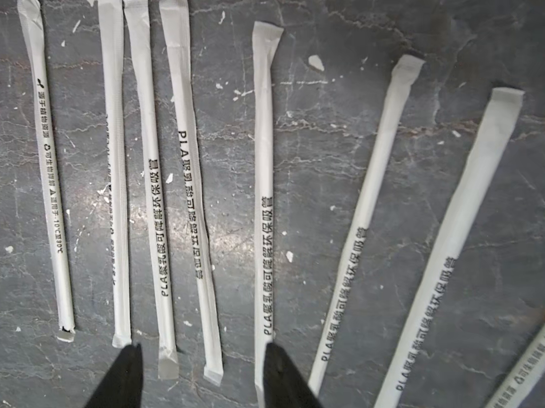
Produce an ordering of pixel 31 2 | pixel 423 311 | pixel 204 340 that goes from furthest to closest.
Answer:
pixel 204 340, pixel 423 311, pixel 31 2

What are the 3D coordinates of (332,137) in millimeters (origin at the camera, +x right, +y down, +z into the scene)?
(30, -34, 185)

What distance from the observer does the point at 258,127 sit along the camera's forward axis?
0.181 meters

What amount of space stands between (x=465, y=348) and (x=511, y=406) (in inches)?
1.74

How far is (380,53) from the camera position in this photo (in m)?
0.169

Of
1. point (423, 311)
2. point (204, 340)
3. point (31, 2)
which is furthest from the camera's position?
point (204, 340)

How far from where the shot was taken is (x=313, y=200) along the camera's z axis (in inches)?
7.82

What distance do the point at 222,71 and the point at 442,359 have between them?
20.6cm

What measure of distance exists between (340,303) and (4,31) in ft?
0.831

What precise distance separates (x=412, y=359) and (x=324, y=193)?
0.371ft

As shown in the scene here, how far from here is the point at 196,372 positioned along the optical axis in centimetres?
25.3

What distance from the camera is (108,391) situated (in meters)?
0.072

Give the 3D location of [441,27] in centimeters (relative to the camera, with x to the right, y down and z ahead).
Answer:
(7.5, -7.7, 16.5)

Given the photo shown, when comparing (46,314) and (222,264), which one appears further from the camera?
(46,314)

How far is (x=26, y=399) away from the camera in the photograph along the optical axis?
28.1 cm

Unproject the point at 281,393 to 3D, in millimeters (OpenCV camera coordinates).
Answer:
(1, 39, 81)

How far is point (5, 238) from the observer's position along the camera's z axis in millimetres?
218

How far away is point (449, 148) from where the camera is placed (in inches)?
7.32

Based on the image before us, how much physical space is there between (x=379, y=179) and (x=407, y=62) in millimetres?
55

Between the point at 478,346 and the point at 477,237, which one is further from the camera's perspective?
the point at 478,346

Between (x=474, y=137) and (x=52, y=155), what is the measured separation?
9.30 inches

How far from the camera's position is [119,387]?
0.074 metres

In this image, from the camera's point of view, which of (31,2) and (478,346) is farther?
(478,346)
